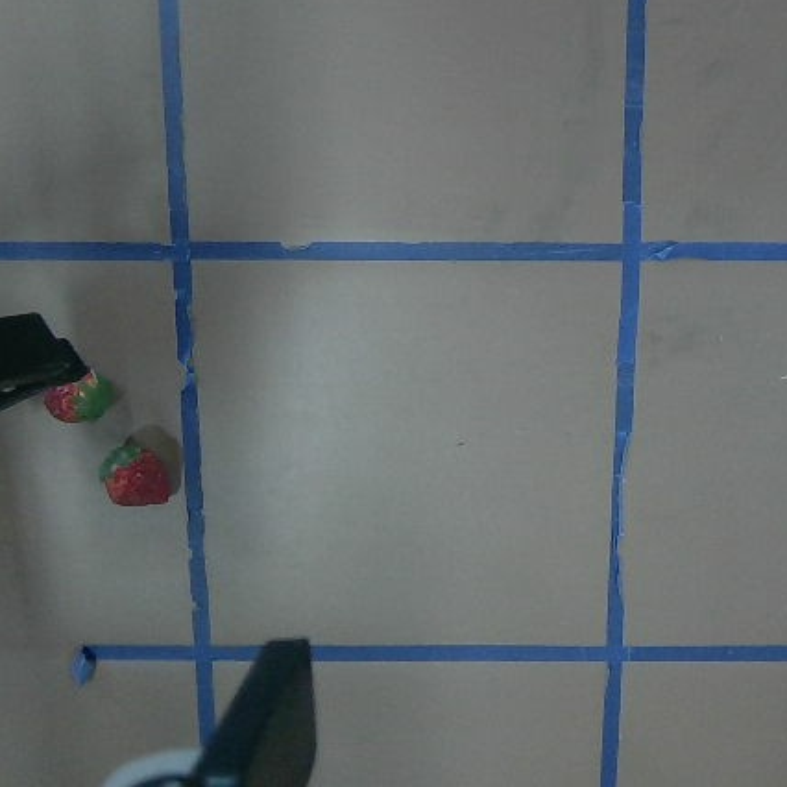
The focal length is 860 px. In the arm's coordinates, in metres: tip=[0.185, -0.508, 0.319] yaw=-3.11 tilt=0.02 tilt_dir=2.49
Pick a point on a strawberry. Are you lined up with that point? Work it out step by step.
Strawberry: pixel (133, 473)
Where the gripper would land: (522, 384)
Gap right in the picture ≈ -0.209 m
Gap up in the picture ≈ -0.039 m
Picture right, in the arm's axes = (cos(yaw), sin(yaw)) = (cos(-3.11), sin(-3.11)) = (-1.000, -0.032)
Picture up, in the arm's axes = (-sin(yaw), cos(yaw)) = (0.032, -1.000)
Move = gap right * picture right + gap up * picture up = -0.209 * (-1.000, -0.032) + (-0.039) * (0.032, -1.000) = (0.208, 0.046) m
Target = tip + move = (0.185, -0.508) + (0.208, 0.046) = (0.393, -0.462) m
Length of the move = sqrt(0.208^2 + 0.046^2) = 0.213 m
Lined up (within 0.02 m)? 0.213 >= 0.02, so no
